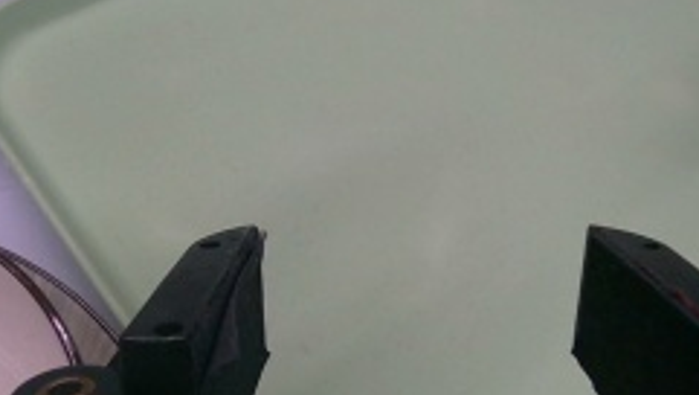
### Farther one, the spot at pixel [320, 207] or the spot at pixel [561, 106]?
spot at pixel [561, 106]

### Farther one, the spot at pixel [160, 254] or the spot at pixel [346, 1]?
spot at pixel [346, 1]

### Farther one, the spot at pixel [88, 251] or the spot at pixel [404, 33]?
spot at pixel [404, 33]

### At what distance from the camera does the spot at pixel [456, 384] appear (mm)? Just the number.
192

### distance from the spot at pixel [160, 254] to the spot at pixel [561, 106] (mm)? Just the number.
163

